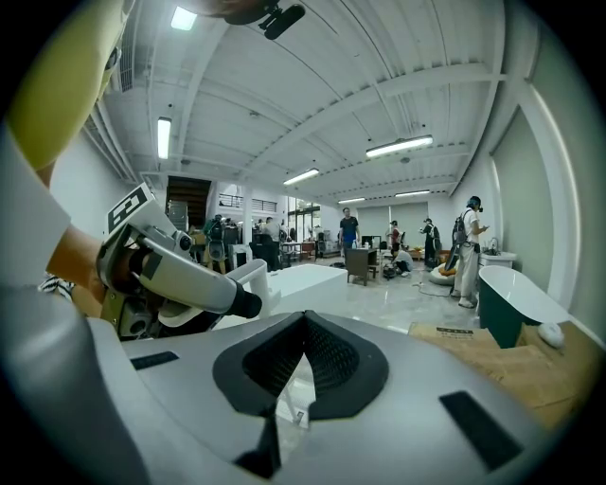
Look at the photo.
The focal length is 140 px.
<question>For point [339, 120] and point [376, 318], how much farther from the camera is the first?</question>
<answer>34 centimeters</answer>
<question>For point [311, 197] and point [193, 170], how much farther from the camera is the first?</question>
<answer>217 centimeters</answer>
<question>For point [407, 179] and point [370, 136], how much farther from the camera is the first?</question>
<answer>161 centimeters</answer>
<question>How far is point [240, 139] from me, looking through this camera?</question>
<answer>231 centimeters</answer>
